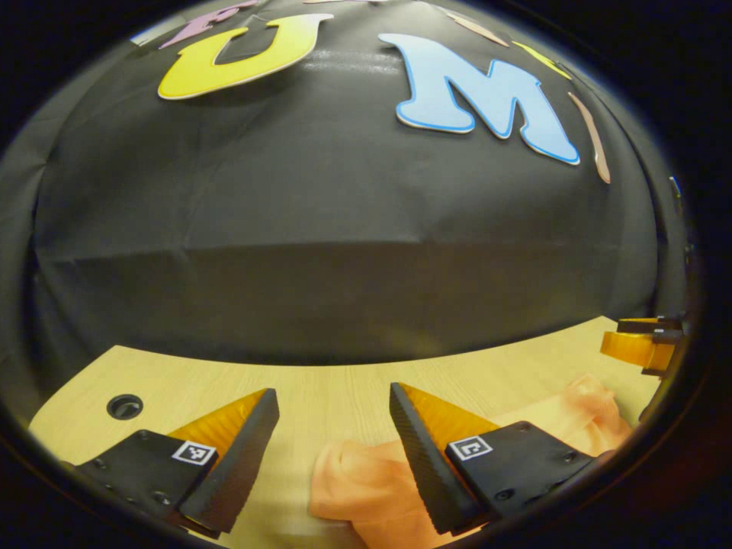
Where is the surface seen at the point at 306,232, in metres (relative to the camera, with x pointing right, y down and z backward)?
(-0.071, -0.057, -0.283)

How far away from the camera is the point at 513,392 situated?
252mm

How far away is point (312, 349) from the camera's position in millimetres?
324

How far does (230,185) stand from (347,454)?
1.241 ft

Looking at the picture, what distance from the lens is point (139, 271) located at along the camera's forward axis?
0.258m

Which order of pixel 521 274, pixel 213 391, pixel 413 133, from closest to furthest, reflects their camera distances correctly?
pixel 213 391, pixel 413 133, pixel 521 274

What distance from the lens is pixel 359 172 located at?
0.286m

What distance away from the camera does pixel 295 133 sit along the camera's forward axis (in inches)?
10.57

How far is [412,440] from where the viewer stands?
0.287 ft

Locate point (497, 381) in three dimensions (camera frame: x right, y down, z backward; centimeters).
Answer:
(19.5, 16.9, -28.1)

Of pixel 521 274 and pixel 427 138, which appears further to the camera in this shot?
pixel 521 274

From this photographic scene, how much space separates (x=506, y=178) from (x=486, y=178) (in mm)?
43

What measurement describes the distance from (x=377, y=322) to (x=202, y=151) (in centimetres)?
37.6

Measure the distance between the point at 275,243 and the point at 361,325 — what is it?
16.5 centimetres

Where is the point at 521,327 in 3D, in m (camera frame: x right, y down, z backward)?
(0.284, 0.104, -0.367)

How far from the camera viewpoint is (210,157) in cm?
25.3

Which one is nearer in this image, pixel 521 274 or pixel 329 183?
pixel 329 183

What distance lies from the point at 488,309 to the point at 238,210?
0.391 m

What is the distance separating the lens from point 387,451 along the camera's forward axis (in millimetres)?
175

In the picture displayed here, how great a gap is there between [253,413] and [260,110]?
0.398m

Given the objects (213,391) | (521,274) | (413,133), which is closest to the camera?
(213,391)

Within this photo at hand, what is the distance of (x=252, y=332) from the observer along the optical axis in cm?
30.7

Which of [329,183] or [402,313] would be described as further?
[402,313]
